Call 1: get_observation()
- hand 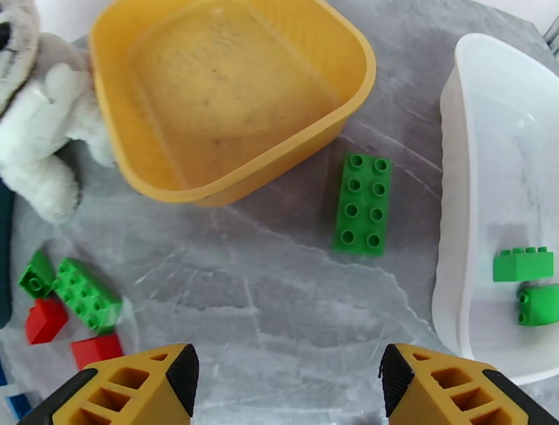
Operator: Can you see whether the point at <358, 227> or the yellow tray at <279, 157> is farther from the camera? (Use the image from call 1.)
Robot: point at <358, 227>
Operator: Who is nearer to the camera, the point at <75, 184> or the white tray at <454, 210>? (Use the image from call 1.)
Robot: white tray at <454, 210>
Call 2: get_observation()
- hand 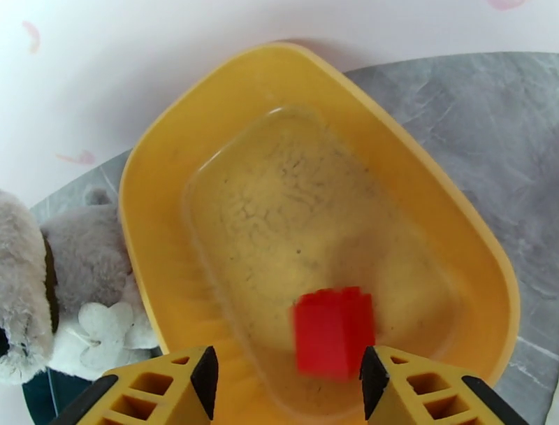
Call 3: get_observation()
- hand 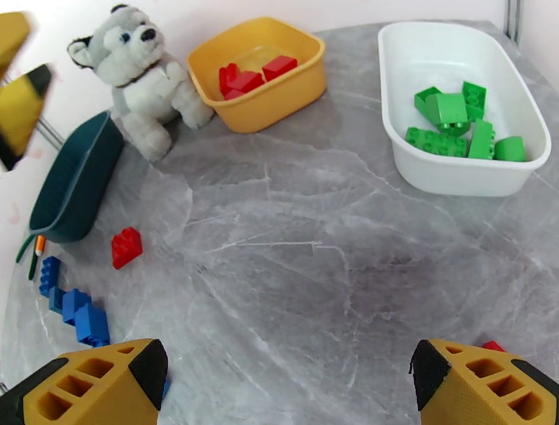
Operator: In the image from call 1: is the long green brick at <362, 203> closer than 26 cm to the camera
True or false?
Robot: true
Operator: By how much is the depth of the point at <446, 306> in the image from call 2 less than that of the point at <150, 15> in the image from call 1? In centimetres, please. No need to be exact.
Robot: 7
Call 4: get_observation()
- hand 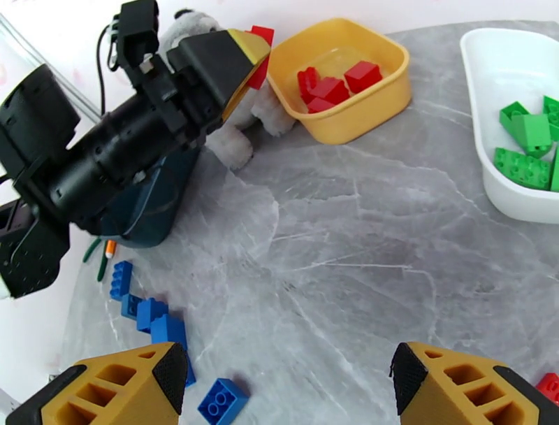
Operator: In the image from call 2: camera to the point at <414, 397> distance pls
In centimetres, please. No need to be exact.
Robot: 6
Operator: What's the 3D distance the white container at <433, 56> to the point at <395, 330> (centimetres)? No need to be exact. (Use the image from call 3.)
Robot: 35
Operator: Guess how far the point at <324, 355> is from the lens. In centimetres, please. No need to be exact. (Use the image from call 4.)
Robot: 24
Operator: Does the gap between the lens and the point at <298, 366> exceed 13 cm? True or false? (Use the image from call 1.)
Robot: true
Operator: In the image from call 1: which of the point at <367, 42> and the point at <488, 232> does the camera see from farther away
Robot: point at <488, 232>
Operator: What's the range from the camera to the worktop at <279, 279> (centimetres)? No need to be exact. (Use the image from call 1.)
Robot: 19
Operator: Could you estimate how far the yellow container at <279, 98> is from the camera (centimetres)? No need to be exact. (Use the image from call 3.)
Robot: 31
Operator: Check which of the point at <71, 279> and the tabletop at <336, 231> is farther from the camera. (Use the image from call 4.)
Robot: point at <71, 279>
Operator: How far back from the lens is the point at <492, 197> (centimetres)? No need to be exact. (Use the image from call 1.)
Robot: 19
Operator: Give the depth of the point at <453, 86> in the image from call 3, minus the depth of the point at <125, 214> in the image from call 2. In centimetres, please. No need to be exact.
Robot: 12
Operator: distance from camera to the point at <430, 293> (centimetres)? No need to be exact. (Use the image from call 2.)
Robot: 15
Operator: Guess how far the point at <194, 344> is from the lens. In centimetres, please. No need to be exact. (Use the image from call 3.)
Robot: 24
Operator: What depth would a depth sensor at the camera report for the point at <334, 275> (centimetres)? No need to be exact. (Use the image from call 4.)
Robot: 27
